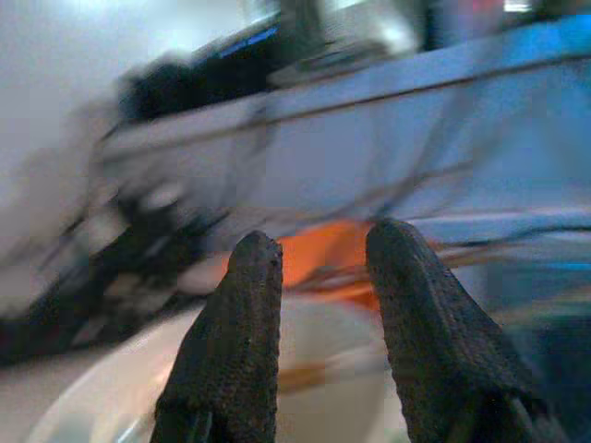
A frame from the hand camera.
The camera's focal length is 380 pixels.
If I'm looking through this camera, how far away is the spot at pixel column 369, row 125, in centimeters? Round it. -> ~47 cm.
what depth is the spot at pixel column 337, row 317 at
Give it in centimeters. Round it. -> ~21 cm.
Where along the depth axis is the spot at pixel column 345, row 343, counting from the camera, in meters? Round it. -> ~0.19 m.
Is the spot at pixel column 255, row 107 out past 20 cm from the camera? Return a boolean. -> True
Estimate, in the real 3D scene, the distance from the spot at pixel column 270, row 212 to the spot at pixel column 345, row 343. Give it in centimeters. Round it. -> ~40 cm.
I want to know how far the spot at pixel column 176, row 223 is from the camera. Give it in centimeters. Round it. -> ~57 cm.
